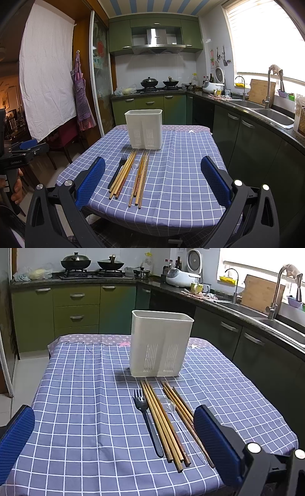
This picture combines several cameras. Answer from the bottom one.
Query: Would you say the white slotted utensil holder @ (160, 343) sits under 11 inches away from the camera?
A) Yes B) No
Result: B
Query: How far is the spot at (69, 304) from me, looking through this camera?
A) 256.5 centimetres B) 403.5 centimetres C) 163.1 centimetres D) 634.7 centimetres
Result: C
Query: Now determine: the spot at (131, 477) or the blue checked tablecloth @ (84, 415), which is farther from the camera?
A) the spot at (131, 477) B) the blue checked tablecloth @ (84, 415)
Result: B
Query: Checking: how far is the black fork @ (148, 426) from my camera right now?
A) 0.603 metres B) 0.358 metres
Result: B
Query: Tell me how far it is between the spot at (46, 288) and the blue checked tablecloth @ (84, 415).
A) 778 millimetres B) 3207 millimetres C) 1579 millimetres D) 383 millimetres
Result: C
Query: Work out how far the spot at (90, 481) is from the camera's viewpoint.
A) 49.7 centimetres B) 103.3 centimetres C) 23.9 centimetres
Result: C
